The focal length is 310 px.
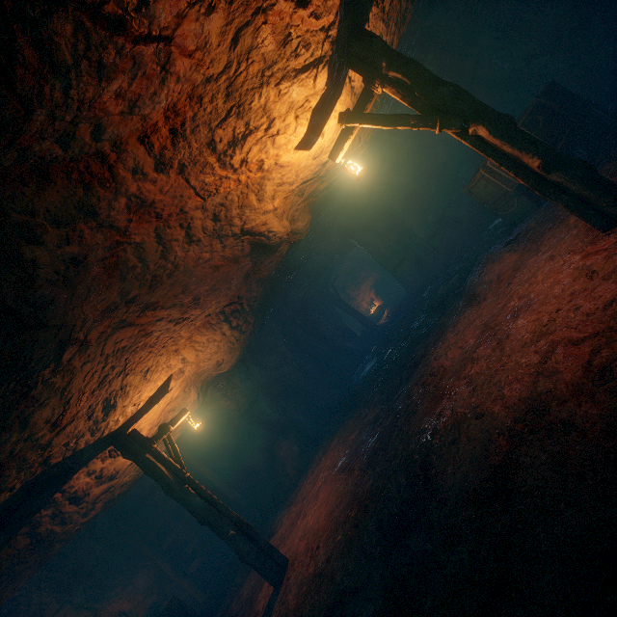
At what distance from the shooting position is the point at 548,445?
118 inches

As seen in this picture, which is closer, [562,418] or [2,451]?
[562,418]

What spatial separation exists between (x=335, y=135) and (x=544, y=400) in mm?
5688

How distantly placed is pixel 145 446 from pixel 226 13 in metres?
7.85

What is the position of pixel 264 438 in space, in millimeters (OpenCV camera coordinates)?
(-1963, 5802, 13805)

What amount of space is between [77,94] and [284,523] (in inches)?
402

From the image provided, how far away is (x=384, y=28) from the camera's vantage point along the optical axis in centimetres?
534

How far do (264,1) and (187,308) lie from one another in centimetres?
562

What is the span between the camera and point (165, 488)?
265 inches

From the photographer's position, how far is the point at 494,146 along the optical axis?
453 cm

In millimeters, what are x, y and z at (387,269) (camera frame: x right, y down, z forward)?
(3623, -1801, 14227)

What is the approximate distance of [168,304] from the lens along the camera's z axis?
6477 millimetres

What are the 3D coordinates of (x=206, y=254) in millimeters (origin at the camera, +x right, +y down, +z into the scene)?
(-2079, -1113, 6305)

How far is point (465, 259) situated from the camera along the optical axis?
1125 centimetres

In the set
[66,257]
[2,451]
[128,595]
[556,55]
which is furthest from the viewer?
[128,595]

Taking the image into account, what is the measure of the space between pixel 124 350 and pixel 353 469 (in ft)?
17.9

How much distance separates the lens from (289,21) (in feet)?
11.4

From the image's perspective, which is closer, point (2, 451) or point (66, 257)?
point (66, 257)

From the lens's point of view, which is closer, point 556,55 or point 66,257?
point 66,257

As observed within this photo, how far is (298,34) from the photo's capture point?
372 cm

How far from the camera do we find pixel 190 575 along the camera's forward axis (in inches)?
462

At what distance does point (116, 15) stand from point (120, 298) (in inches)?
159

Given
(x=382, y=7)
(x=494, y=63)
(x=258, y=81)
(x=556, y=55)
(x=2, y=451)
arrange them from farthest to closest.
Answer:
(x=494, y=63) → (x=556, y=55) → (x=382, y=7) → (x=2, y=451) → (x=258, y=81)
